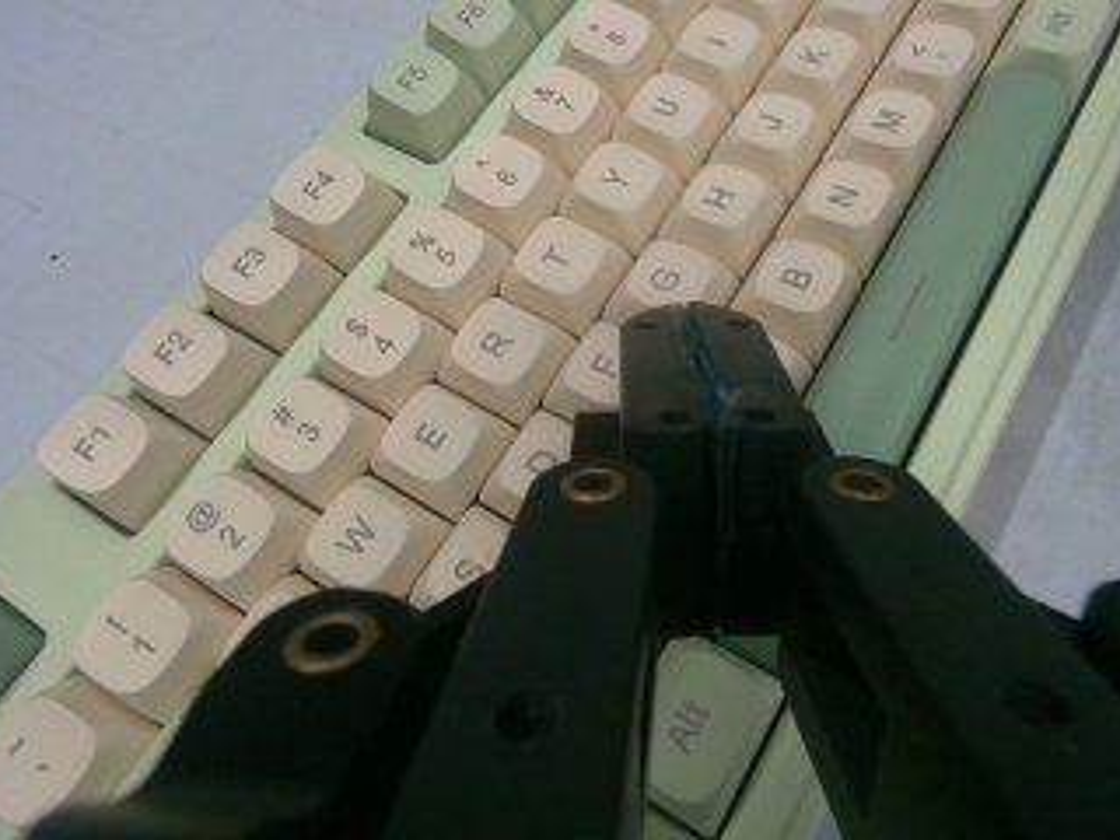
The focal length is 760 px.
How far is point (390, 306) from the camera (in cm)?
12.7
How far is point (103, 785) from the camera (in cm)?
10.5
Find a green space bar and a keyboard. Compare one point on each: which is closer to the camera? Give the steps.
Green space bar: at (873, 390), depth ≈ 11.6 cm
Keyboard: at (827, 166), depth ≈ 13.8 cm
Depths: 11.6 < 13.8
Closer to the camera: green space bar
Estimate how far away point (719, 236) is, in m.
0.13
